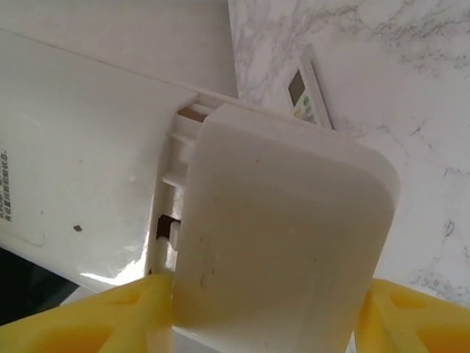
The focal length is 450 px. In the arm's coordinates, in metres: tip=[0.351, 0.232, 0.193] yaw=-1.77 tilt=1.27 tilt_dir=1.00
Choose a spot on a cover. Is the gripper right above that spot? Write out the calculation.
Cover: pixel (287, 238)
Going straight down, the gripper lands at: (267, 300)
Offset right in the image: about 0.016 m
Offset up in the image: about 0.018 m
Image right, in the arm's axes = (cos(yaw), sin(yaw)) = (cos(-1.77), sin(-1.77)) = (-0.198, -0.980)
Image up, in the arm's axes = (-sin(yaw), cos(yaw)) = (0.980, -0.198)
Move = offset right * image right + offset up * image up = 0.016 * (-0.198, -0.980) + 0.018 * (0.980, -0.198) = (0.014, -0.019) m
Target = tip + move = (0.351, 0.232) + (0.014, -0.019) = (0.365, 0.213) m
Distance to move = sqrt(0.014^2 + (-0.019)^2) = 0.024 m
Lined up (within 0.02 m)? 0.024 >= 0.02, so no
